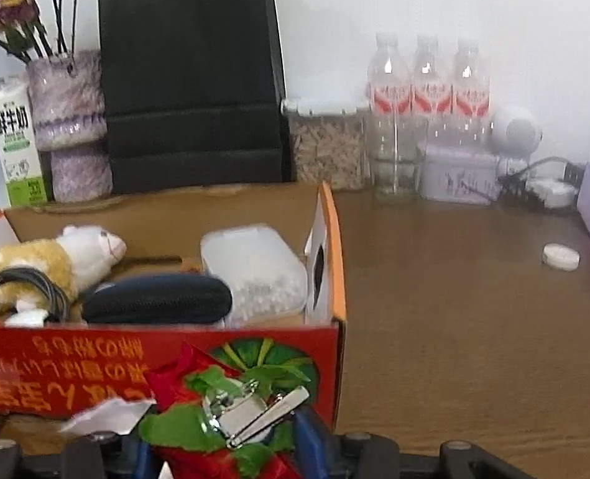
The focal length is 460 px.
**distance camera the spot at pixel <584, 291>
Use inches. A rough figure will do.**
about 14 inches

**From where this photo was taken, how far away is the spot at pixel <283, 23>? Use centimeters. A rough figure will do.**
about 67 centimeters

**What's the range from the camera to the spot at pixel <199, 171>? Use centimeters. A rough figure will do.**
about 64 centimeters

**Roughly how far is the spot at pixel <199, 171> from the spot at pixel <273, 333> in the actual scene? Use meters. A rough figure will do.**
about 0.49 meters

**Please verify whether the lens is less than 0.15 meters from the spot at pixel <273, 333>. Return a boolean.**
false

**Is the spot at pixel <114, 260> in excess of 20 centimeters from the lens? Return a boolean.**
true

